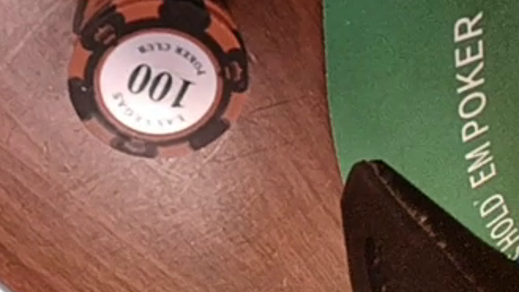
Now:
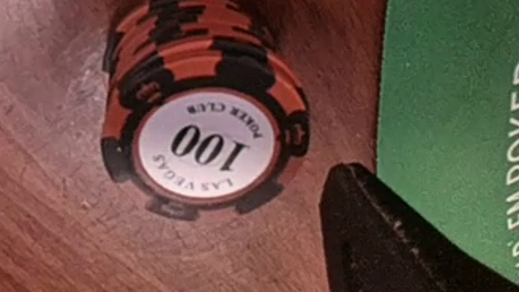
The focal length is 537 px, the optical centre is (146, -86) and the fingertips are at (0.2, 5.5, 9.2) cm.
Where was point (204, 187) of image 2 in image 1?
[159, 123]
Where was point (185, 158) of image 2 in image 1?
[141, 96]
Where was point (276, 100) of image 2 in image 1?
[214, 39]
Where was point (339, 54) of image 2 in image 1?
[283, 14]
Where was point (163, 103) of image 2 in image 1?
[117, 44]
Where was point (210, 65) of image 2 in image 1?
[154, 8]
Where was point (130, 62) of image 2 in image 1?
[90, 13]
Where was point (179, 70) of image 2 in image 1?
[128, 13]
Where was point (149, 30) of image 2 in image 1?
out of view
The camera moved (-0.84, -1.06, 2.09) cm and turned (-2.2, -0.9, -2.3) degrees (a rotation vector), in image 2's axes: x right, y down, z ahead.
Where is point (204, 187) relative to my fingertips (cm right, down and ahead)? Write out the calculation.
Same point in image 1: (159, 123)
Lens distortion: too large to triangulate
Depth ≈ 9.2 cm
Right of the camera ≈ 1.1 cm
Down from the camera ≈ 5.1 cm
Offset = (right, down, depth) − fingertips = (1.1, 5.1, 9.2) − (0.2, 5.5, 9.2) = (0.9, -0.4, 0.0) cm
Between the fingers? yes
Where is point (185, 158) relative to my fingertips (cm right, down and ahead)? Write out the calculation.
Same point in image 1: (141, 96)
Lens distortion: too large to triangulate
Depth ≈ 9.1 cm
Right of the camera ≈ 0.7 cm
Down from the camera ≈ 4.5 cm
Offset = (right, down, depth) − fingertips = (0.7, 4.5, 9.1) − (0.2, 5.5, 9.2) = (0.5, -1.0, -0.1) cm
Between the fingers? yes
